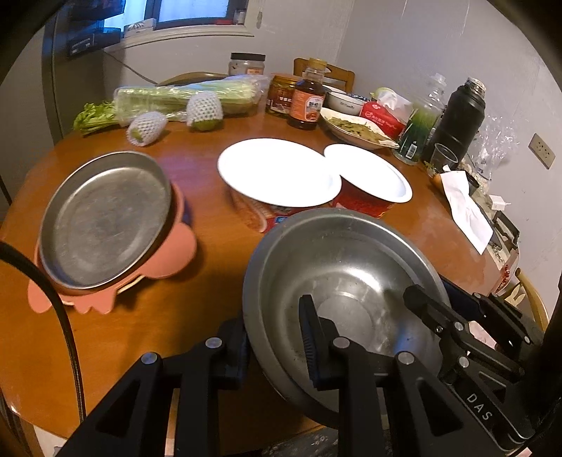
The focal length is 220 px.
Question: More than 7 cm between the camera and the plate seen at (105, 214)? (yes/no)
Answer: yes

Question: camera distance: the point at (178, 225) less than the point at (333, 154)? (yes/no)
Answer: yes

Question: Distance of the point at (121, 361) from the lens in centimetres? Digits only.
Answer: 10.4

